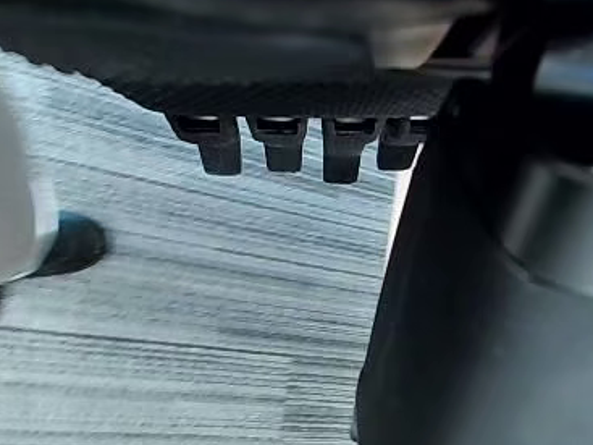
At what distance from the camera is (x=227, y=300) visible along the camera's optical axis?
610 mm

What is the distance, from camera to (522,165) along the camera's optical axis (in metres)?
0.05

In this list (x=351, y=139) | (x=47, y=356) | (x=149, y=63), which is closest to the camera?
(x=149, y=63)

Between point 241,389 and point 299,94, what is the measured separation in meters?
0.57

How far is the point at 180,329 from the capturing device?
587mm

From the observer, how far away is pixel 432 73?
6.6 cm

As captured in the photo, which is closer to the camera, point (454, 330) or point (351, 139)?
point (454, 330)

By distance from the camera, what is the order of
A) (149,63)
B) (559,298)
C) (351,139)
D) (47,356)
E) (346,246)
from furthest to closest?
(346,246)
(47,356)
(351,139)
(149,63)
(559,298)

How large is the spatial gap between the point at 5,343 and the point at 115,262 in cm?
13.6

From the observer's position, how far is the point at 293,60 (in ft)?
0.21

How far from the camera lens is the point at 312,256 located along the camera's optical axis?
65.6cm

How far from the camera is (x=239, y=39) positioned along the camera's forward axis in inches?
2.30

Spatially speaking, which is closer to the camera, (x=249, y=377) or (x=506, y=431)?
(x=506, y=431)

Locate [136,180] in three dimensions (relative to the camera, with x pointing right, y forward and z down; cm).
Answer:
(-18.7, 58.6, -4.8)

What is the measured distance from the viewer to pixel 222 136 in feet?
0.40

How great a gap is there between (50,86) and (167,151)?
0.14m

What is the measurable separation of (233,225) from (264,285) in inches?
3.40

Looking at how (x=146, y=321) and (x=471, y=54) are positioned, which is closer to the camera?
(x=471, y=54)

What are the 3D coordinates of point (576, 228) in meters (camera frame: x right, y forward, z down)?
(0.027, 0.046, 0.001)

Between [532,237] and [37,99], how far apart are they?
610 mm

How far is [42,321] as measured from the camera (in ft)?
1.76

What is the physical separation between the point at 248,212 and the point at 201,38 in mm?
573

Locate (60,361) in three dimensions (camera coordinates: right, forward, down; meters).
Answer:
(-0.258, 0.540, 0.153)
